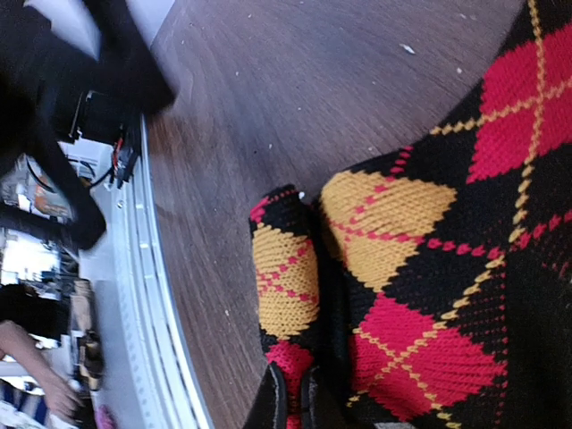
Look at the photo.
pixel (157,345) camera depth (centimetres) = 20
distance camera to pixel (402,384) (centimetres) = 7
distance camera to the argyle sock at (285,268) (centimetres) = 8
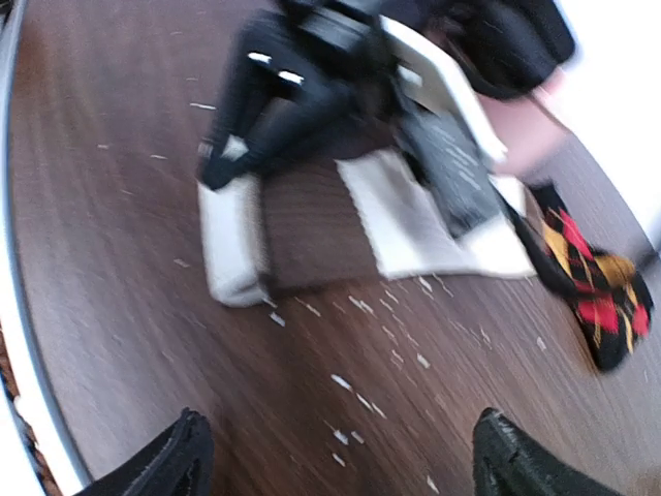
the cream sock at (310,222) camera depth (centimetres) = 18
distance camera to pixel (89,127) (centimetres) = 16
distance camera to pixel (317,450) (centimetres) = 13
